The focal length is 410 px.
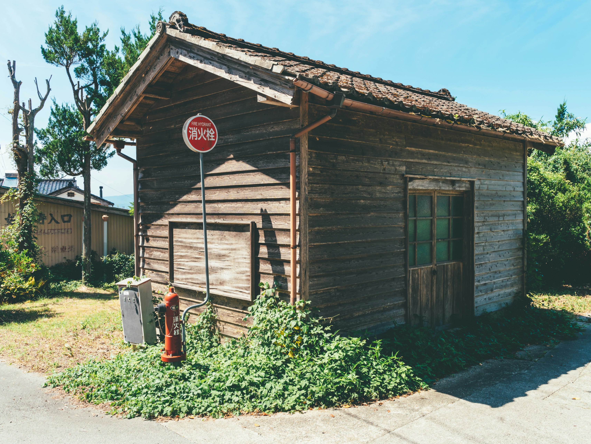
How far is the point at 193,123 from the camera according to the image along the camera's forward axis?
5.53m

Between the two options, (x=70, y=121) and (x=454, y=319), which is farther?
(x=70, y=121)

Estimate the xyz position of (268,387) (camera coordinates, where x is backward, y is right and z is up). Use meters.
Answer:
(-4.46, -0.30, -1.80)

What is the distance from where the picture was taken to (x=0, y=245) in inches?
402

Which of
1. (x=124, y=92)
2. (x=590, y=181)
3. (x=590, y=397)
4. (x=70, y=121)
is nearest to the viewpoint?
(x=590, y=397)

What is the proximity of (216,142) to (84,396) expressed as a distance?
3.83 meters

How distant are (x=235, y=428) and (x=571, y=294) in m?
11.5

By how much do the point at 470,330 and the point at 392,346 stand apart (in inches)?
93.6

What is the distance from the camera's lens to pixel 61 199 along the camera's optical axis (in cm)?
1550

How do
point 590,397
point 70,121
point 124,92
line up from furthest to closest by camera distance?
point 70,121 > point 124,92 > point 590,397

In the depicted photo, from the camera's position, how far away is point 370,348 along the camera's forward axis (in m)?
5.32

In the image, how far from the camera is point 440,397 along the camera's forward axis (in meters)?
4.76

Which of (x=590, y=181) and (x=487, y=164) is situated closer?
(x=487, y=164)

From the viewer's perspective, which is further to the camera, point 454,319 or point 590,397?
point 454,319

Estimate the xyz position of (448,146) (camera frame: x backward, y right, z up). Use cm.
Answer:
(-718, 269, 133)

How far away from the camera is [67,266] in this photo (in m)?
15.8

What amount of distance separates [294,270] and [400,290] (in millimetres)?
2083

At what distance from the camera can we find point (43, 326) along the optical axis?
8.59 m

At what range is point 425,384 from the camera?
4.99 metres

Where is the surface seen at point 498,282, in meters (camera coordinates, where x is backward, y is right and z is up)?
(-8.34, 4.13, -1.24)

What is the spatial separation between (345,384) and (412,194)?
11.3ft

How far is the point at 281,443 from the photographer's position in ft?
12.0

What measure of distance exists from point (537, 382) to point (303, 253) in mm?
3492
